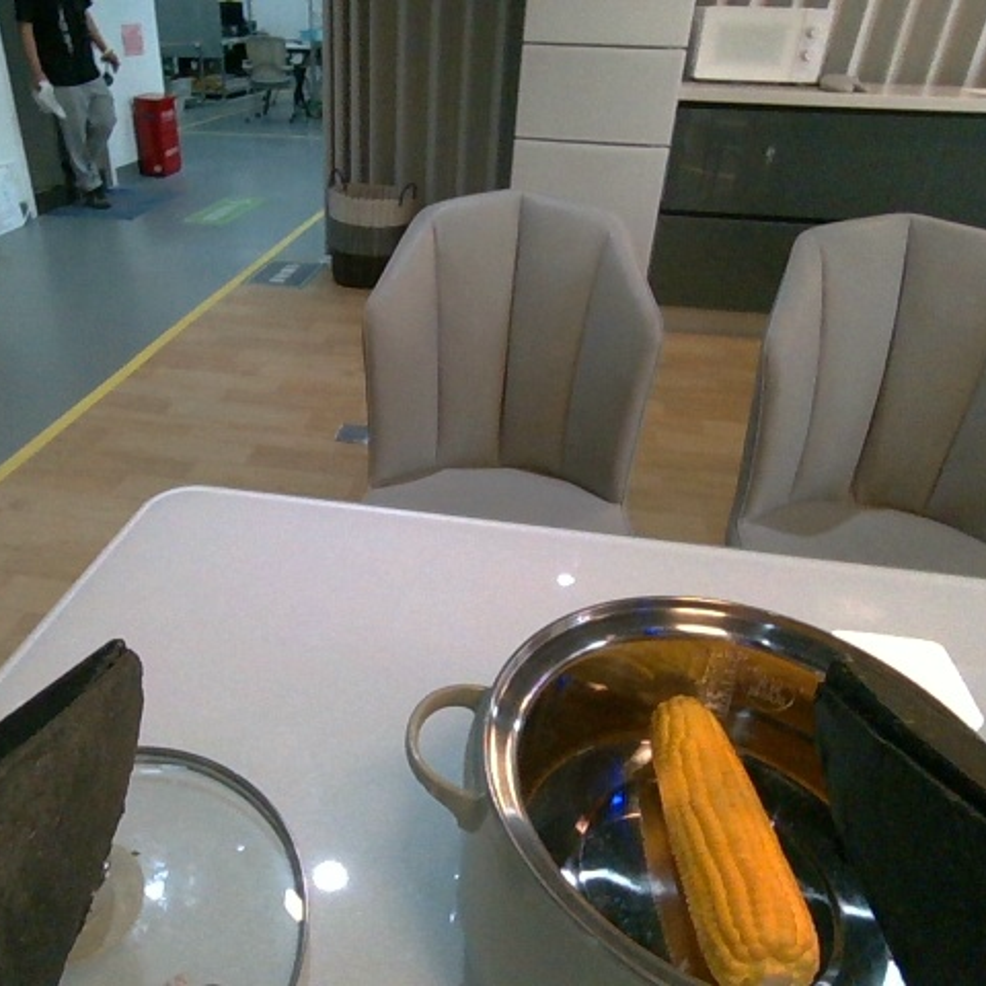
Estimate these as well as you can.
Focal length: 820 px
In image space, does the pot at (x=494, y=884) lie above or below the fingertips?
Below.
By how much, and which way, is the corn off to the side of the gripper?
Right 14.5 centimetres.
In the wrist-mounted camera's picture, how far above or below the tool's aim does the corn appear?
Down 25.7 centimetres.
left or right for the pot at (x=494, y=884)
Right.
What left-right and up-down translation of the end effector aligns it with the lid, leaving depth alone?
Left 11.6 centimetres, down 35.1 centimetres.
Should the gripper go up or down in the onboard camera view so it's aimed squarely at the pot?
Down.
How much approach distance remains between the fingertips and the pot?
14.9 centimetres.
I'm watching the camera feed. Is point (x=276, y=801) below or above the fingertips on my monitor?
Below.
